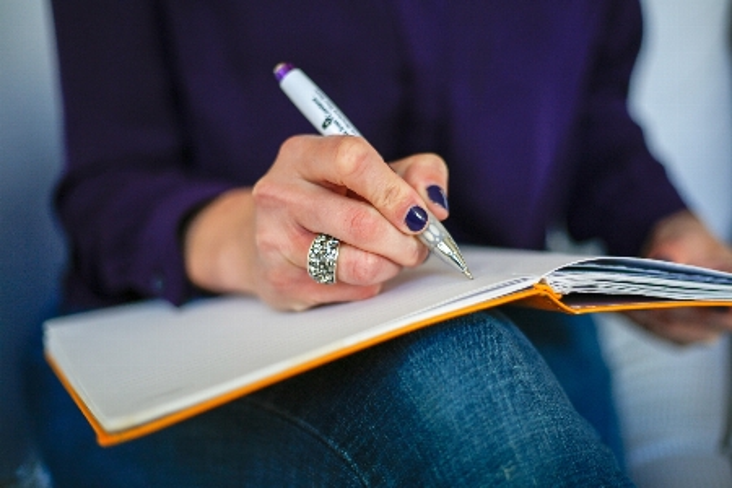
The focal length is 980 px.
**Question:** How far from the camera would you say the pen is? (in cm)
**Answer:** 45.6 centimeters

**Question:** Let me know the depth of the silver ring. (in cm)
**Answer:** 42.0 centimeters

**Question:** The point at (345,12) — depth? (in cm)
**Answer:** 57.1 centimeters

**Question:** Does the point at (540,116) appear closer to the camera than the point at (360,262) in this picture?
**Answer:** no

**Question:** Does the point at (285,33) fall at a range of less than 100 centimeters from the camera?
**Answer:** yes

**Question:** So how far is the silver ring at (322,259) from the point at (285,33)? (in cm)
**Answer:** 20.4 centimeters

